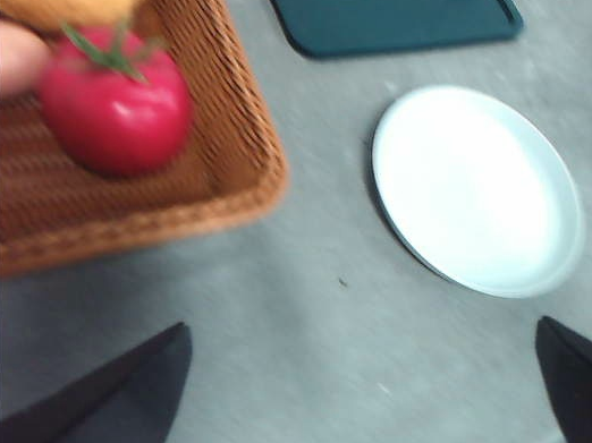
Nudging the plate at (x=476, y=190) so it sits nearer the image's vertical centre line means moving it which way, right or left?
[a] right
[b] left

[b] left

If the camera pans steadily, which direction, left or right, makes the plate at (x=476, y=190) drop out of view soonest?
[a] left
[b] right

[a] left

